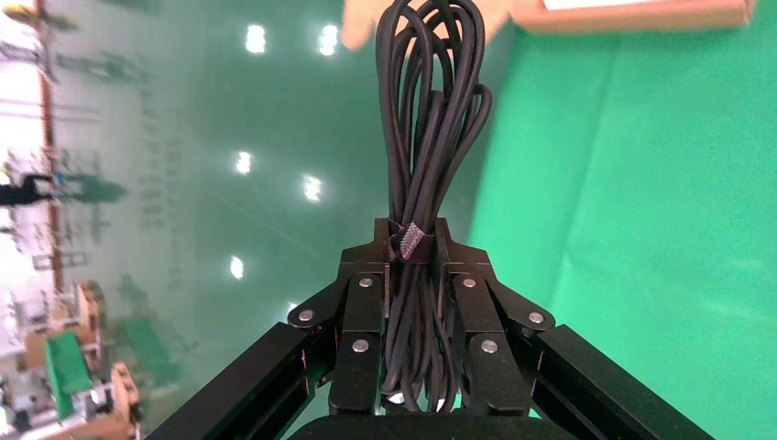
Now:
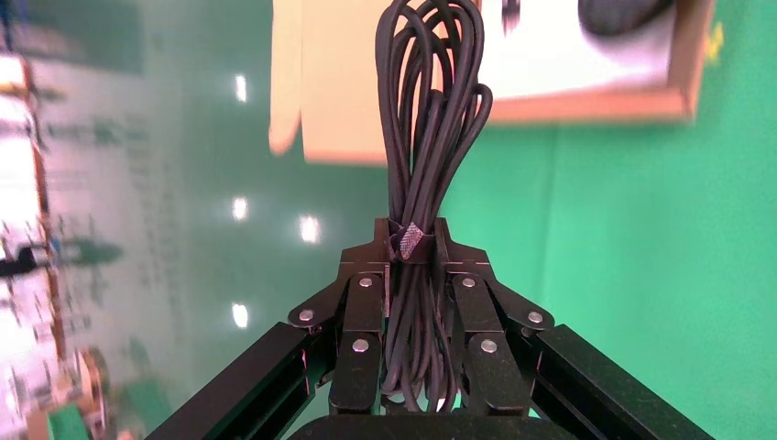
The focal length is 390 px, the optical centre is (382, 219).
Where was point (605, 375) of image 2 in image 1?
on the gripper
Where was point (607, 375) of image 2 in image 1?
on the gripper
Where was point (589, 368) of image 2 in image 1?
on the gripper
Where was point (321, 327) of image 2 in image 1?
on the gripper
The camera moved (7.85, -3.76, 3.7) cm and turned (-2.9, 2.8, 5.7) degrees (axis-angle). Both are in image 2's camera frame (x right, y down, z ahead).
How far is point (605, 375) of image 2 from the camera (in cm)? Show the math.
Match in image 1: it moves with the camera, so can't triangulate
Depth by eye: about 8.7 cm
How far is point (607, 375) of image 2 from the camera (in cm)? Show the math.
Match in image 1: it moves with the camera, so can't triangulate
Depth by eye: about 8.7 cm
